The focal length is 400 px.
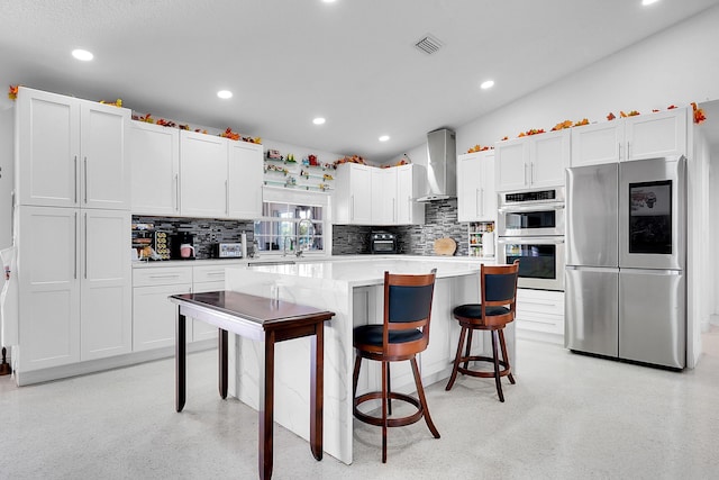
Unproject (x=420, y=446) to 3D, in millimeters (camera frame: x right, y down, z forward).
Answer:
(347, 1171, 2250)

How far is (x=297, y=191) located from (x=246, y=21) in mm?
2771

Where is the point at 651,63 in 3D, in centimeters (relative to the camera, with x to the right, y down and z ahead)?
(323, -196, 441)

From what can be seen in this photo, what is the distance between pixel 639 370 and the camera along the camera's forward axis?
3646mm

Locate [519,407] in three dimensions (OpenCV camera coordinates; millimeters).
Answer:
(1121, 1172, 2781)

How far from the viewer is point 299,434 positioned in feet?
7.86

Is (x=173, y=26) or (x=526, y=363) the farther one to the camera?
(x=526, y=363)

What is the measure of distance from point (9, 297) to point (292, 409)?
8.43 feet

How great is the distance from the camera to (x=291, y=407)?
245cm

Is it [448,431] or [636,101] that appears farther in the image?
[636,101]

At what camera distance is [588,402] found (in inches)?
113

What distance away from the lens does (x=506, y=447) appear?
2.23 m

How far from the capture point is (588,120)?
4.70 meters

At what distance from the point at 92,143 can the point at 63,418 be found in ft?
7.64

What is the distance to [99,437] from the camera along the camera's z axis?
2369 mm

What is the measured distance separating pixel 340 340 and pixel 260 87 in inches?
125

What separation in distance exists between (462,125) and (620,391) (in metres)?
4.21

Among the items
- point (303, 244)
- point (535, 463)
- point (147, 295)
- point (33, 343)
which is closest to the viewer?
point (535, 463)

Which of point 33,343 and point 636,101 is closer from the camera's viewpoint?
point 33,343

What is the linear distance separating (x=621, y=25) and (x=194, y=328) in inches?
215

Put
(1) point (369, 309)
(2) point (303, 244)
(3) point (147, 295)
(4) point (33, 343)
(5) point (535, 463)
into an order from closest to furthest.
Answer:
(5) point (535, 463), (1) point (369, 309), (4) point (33, 343), (3) point (147, 295), (2) point (303, 244)

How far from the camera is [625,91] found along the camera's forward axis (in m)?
4.59

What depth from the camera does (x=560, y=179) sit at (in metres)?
4.47
